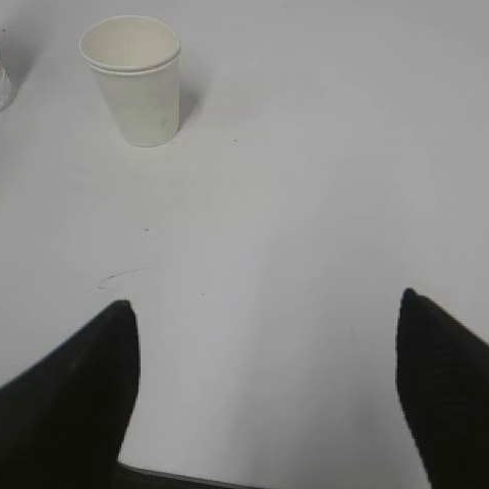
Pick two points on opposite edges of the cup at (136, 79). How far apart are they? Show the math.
Actual span ≈ 6.7 cm
Edge pixels: (104, 96), (179, 58)
Span in the image = √((179 − 104)² + (96 − 58)²) = 84 px
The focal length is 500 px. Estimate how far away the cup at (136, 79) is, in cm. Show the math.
Depth = focal length × actual span / span in the image = 500 × 6.7 / 84 = 39.9 cm
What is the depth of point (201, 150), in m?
0.452
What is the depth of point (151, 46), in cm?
42.5
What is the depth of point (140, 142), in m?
0.445
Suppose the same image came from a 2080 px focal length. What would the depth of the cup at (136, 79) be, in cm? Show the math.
Depth = focal length × actual span / span in the image = 2080 × 6.7 / 84 = 165.9 cm
